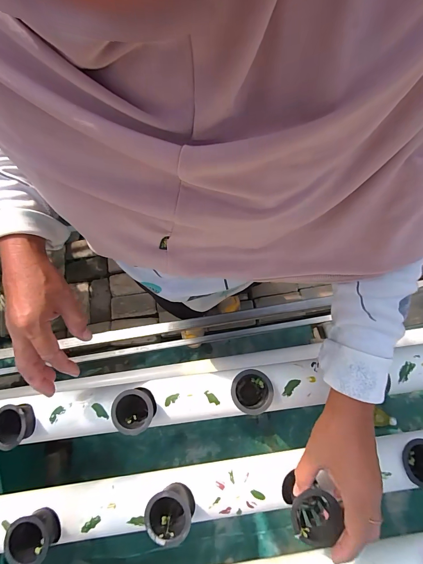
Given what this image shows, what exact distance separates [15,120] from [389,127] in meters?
0.247

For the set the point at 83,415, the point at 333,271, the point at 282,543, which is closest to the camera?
the point at 333,271

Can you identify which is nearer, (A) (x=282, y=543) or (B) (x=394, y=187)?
(B) (x=394, y=187)

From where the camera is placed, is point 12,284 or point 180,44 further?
point 12,284

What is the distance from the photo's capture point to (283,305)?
2.245 ft

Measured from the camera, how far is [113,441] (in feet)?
4.319

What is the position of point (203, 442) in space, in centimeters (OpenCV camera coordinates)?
(-3.3, 69.1, 125.0)

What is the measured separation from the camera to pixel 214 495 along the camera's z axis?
1.144 ft

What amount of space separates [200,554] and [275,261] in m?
1.378

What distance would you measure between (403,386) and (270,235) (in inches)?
11.40

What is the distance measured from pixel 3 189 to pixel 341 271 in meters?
0.371

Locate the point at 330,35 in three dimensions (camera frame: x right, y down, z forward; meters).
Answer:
(0.060, -0.125, 0.148)

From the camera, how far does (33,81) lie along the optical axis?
166 mm

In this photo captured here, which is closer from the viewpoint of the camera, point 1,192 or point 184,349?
point 1,192

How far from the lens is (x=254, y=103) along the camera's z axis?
6.64 inches

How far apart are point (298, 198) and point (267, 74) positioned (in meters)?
0.095

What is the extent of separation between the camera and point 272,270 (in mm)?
315

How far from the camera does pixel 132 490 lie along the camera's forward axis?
36.1 centimetres

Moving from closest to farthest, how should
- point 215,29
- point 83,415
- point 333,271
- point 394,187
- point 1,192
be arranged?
1. point 215,29
2. point 394,187
3. point 333,271
4. point 1,192
5. point 83,415

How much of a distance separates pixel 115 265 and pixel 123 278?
0.295ft

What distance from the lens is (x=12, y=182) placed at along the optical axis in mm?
325

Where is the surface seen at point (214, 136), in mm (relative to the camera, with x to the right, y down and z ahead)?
(2, -91, 182)

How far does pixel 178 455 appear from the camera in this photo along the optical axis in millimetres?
1253
